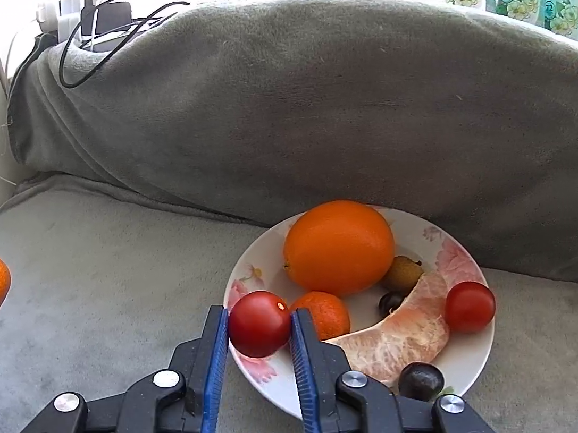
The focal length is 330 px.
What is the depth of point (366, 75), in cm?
17.8
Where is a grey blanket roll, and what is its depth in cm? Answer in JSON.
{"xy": [333, 111], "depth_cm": 20.4}
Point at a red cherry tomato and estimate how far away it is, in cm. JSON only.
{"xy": [260, 330], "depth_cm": 11.4}
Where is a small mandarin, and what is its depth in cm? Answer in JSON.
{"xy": [325, 316], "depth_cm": 18.1}
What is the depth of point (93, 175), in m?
0.39
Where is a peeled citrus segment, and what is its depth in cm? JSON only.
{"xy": [402, 345], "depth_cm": 16.2}
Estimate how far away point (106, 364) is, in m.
0.21
